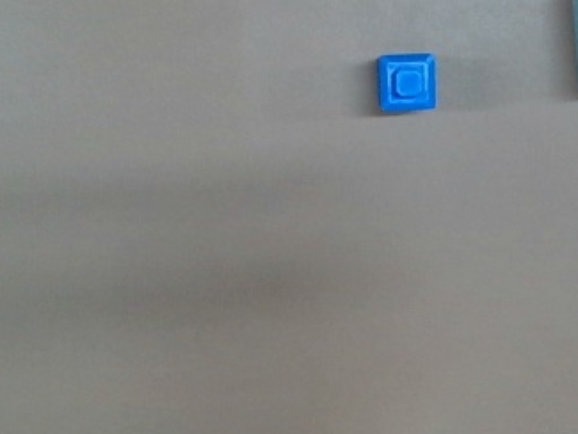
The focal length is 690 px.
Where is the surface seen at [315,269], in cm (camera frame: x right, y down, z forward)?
(2.7, 5.1, 66.9)

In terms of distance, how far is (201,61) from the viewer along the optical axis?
0.64 metres

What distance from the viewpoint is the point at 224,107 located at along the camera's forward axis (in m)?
0.65

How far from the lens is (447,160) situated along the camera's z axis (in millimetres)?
634

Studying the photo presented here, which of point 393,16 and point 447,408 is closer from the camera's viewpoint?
point 393,16

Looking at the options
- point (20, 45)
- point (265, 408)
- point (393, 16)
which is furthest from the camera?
point (265, 408)

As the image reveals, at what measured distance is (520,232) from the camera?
640 millimetres

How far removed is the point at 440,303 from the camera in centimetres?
66.3

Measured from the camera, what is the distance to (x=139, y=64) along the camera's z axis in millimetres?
648

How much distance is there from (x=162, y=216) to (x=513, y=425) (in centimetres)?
40.7

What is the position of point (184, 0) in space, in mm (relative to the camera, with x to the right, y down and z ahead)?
(-93, -196, 632)

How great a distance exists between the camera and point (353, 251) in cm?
66.2

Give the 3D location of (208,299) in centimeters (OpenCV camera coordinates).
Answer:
(-7.6, 8.0, 68.6)

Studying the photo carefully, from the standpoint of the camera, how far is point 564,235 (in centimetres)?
63.6

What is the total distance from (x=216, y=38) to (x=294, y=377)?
0.34 metres

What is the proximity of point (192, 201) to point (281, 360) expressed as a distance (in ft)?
0.59

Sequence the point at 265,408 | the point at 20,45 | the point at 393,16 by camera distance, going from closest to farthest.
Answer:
the point at 393,16 → the point at 20,45 → the point at 265,408

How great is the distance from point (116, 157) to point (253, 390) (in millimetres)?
264

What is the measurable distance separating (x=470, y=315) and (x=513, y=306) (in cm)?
4.3

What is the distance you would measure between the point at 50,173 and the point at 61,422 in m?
0.25

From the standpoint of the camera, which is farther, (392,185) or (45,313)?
(45,313)

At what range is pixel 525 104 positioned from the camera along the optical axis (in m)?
0.61

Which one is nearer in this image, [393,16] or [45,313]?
[393,16]
